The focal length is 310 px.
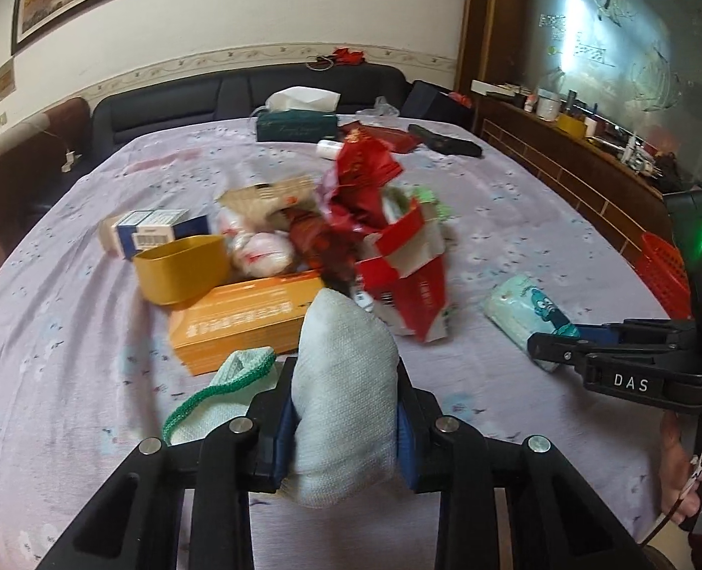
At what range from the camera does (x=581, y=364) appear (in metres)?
0.14

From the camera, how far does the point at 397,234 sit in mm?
162

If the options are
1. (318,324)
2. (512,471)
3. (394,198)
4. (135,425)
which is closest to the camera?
(512,471)

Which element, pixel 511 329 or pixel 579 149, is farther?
pixel 579 149

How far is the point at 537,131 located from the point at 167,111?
1680 mm

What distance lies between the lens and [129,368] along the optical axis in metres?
0.15

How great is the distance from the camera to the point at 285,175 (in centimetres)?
39.4

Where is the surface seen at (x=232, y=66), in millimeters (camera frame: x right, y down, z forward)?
(-660, -1230, 1318)

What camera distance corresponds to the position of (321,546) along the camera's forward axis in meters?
0.10

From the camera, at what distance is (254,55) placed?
1307 mm

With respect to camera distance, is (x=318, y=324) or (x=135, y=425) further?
(x=135, y=425)

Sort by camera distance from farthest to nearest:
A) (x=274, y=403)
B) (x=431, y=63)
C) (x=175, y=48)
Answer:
(x=431, y=63) → (x=175, y=48) → (x=274, y=403)

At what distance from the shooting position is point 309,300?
0.19 meters

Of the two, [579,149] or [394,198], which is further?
[579,149]

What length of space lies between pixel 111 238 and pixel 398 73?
1.67 metres

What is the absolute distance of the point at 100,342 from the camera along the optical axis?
172mm

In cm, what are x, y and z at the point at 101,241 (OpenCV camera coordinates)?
(-25.1, -4.4, 23.4)

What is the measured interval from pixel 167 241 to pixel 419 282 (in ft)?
0.69

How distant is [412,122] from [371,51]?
1.18m

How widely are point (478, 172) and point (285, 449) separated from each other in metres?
0.51

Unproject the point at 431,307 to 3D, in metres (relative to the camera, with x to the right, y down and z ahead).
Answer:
(0.049, 0.013, 0.183)

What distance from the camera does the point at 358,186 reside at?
0.666 feet

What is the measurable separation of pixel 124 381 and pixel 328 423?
0.457ft
